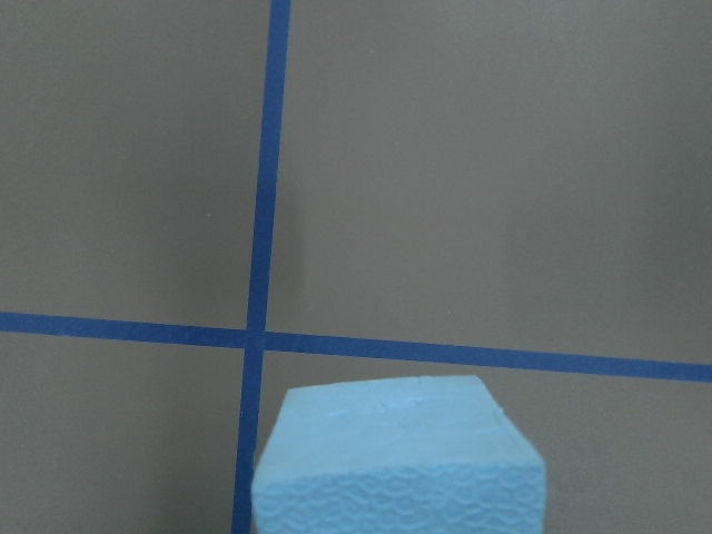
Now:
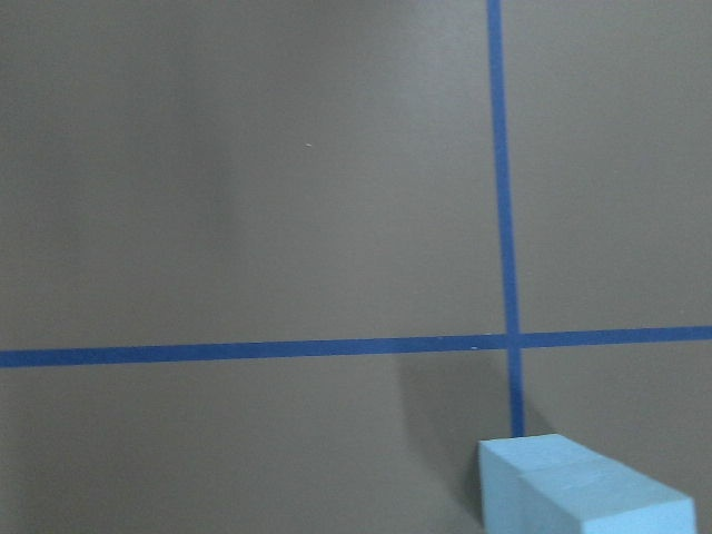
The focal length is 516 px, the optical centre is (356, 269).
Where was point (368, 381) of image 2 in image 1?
out of view
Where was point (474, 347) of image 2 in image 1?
out of view
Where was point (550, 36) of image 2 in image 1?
out of view
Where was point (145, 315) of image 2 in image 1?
[557, 319]
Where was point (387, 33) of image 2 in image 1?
out of view
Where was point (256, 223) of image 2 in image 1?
[688, 226]
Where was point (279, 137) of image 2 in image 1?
out of view
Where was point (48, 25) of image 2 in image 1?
out of view
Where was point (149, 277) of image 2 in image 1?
[566, 277]
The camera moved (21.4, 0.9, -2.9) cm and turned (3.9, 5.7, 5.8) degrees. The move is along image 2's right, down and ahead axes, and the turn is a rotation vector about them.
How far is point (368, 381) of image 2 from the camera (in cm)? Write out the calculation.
Same point in image 1: out of view, so can't triangulate
Depth ≈ 33.9 cm
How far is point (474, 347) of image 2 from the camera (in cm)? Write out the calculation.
Same point in image 1: out of view, so can't triangulate
Depth ≈ 35.1 cm
